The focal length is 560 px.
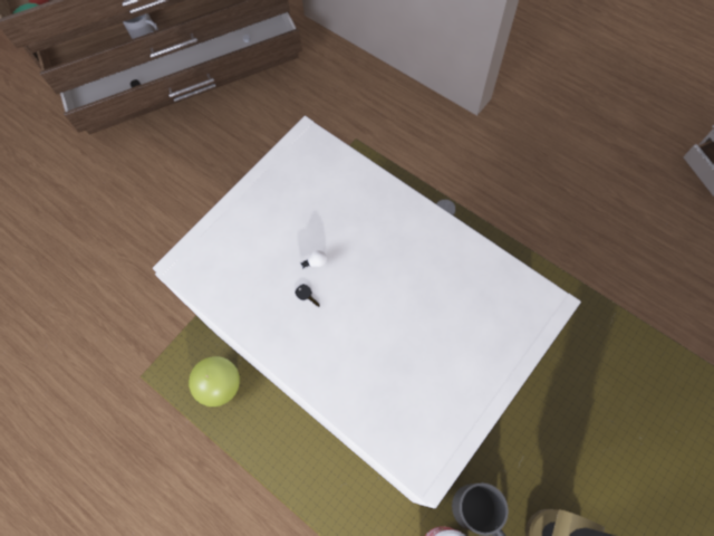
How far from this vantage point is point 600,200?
1925mm

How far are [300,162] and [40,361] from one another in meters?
1.42

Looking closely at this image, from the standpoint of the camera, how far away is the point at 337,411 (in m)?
0.68

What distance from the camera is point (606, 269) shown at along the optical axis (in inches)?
72.10

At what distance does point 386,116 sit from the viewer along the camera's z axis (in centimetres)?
208.7

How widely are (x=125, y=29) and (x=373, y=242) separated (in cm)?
167.7

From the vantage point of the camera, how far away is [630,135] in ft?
6.62

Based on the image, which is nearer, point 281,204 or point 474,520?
point 281,204

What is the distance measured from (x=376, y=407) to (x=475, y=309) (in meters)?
0.18

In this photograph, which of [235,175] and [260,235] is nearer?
[260,235]

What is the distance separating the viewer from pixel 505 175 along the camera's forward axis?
197.5cm

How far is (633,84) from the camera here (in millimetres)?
2099

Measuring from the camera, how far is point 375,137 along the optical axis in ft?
6.74

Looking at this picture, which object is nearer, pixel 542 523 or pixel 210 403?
pixel 542 523

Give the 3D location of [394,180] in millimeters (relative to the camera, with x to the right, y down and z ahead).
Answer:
(53, -124, 795)

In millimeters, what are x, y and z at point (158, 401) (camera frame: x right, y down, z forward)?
(-608, 409, 1728)

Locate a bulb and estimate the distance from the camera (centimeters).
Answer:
(315, 259), 73.4 centimeters

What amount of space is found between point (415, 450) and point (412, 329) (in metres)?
0.15
